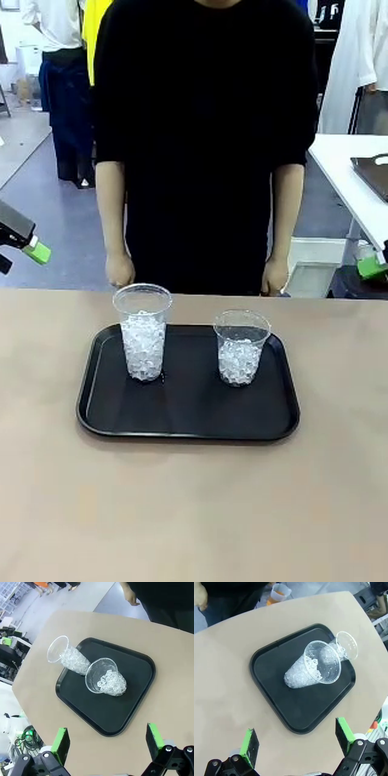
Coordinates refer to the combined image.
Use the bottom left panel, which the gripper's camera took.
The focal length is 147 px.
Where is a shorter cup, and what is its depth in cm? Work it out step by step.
Pixel: (108, 681)
Opposite edges: (88, 689), (118, 672)
Size in pixels = √((118 - 88)² + (689 - 672)²) = 34 px
True size ≈ 8.8 cm
Distance = focal length · true size / size in pixels = 147 · 8.8 / 34 = 38.0 cm
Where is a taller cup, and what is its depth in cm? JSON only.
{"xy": [66, 657], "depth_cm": 42.2}
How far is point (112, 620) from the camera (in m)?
0.55
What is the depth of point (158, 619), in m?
0.61
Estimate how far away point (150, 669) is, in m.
0.39
